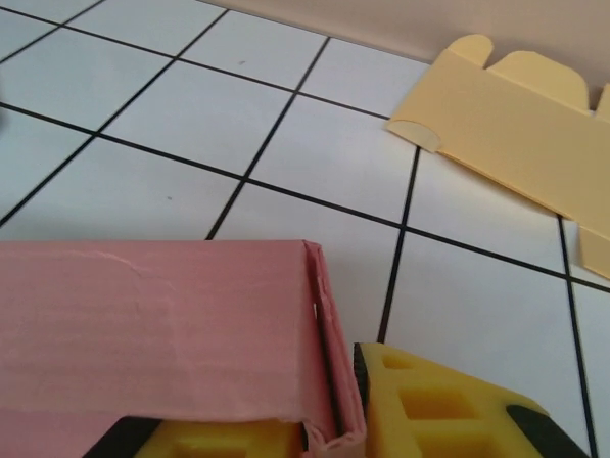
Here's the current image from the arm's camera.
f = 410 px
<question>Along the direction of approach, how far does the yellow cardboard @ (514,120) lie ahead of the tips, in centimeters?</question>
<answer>Around 25.3 centimeters forward.</answer>
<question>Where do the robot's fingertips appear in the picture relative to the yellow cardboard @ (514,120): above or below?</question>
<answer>The robot's fingertips appear below the yellow cardboard @ (514,120) in the picture.</answer>
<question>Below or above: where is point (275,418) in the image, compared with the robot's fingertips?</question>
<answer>Point (275,418) appears below the robot's fingertips in the image.</answer>
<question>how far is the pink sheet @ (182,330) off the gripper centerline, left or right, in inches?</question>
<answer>My estimate is 1.2 inches to the left.</answer>
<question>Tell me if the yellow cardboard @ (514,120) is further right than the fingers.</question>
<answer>yes</answer>
